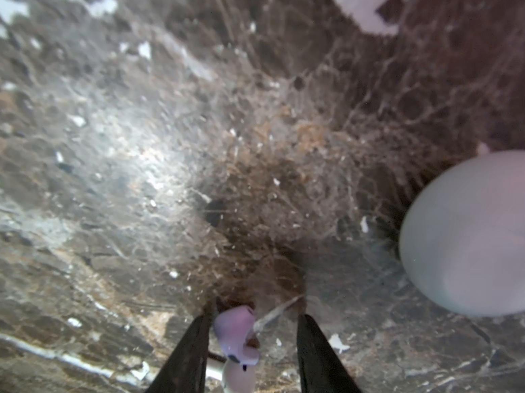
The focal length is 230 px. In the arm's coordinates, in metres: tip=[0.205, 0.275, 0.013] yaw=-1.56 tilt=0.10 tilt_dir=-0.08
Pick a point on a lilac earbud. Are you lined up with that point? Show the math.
Lilac earbud: pixel (234, 323)
Where the gripper would land: (252, 325)
Gap right in the picture ≈ -0.007 m
Gap up in the picture ≈ 0.004 m
Picture right, in the arm's axes = (cos(yaw), sin(yaw)) = (cos(-1.56), sin(-1.56)) = (0.011, -1.000)
Picture up, in the arm's axes = (-sin(yaw), cos(yaw)) = (1.000, 0.011)
Move = gap right · picture right + gap up · picture up = -0.007 · (0.011, -1.000) + 0.004 · (1.000, 0.011) = (0.004, 0.007) m
New position = tip + move = (0.205, 0.275) + (0.004, 0.007) = (0.209, 0.282) m
Length of the move = √(0.004² + 0.007²) = 0.008 m
Lined up (within 0.02 m)? 0.008 < 0.02, so yes
